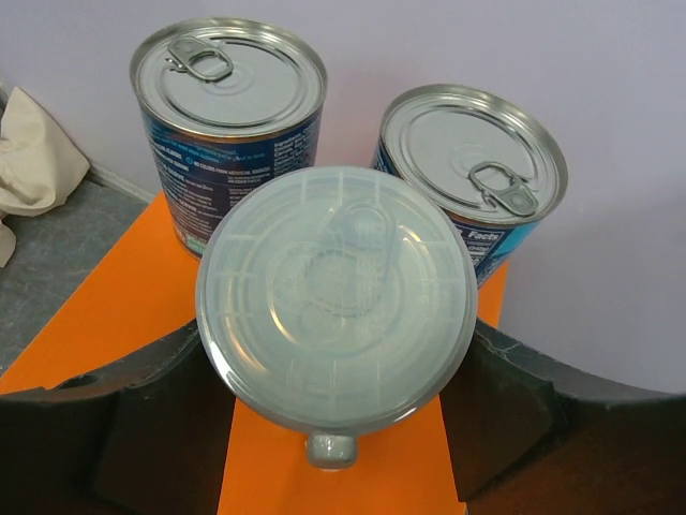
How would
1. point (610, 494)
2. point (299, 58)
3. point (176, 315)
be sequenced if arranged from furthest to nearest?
point (176, 315)
point (299, 58)
point (610, 494)

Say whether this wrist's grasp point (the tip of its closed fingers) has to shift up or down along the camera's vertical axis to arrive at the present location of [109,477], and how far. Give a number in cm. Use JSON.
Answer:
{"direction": "down", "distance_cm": 1.7}

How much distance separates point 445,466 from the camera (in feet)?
0.71

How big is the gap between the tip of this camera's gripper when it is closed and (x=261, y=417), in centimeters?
9.9

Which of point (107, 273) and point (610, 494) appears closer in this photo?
point (610, 494)

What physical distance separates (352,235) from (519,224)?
0.321 ft

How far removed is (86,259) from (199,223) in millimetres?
510

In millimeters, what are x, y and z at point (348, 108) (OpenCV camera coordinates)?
(6, -144, 401)

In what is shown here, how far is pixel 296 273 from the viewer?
0.10 m

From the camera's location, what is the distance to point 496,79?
0.33 metres

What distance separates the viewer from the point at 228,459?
201 mm

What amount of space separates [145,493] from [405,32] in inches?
13.90

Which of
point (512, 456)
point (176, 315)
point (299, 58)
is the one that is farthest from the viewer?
point (176, 315)

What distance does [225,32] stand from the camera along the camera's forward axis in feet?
0.66

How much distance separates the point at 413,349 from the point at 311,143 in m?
0.13

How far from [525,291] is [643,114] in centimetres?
24.5

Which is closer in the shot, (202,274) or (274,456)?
(202,274)

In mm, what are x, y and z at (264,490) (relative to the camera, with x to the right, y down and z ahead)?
(-37, 110, 197)

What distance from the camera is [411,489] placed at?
0.21 meters

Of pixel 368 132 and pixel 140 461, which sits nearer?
pixel 140 461

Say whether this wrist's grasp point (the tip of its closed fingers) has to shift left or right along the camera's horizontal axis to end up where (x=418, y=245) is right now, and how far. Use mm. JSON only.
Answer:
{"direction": "right", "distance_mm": 20}

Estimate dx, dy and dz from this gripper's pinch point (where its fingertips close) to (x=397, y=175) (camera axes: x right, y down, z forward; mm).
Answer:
(23, -50, 17)

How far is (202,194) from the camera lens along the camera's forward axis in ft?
0.64

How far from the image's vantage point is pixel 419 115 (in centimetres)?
18.9

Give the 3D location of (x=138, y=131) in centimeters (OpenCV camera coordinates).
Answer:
(-28.3, -17.6, 57.6)

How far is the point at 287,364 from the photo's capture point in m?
0.09

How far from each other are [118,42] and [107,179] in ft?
0.96
